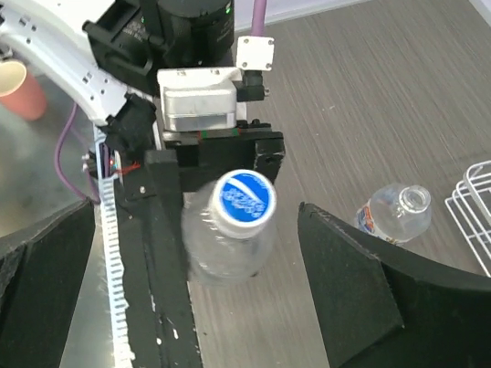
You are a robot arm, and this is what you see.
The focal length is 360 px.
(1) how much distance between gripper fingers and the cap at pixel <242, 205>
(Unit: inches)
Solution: approx. 1.2 inches
